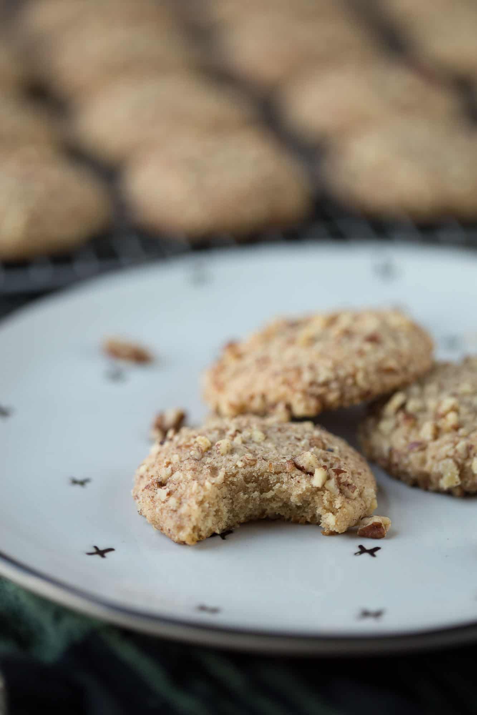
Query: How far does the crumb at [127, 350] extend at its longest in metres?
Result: Approximately 0.015 m.
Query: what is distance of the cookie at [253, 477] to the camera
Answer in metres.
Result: Approximately 0.277 m.
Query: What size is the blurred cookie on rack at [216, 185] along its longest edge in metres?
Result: Approximately 0.071 m.
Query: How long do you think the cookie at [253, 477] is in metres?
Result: Approximately 0.051 m.
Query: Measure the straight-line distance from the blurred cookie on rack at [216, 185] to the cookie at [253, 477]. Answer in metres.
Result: Approximately 0.219 m.
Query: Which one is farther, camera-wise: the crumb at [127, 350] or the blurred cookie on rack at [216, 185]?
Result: The blurred cookie on rack.
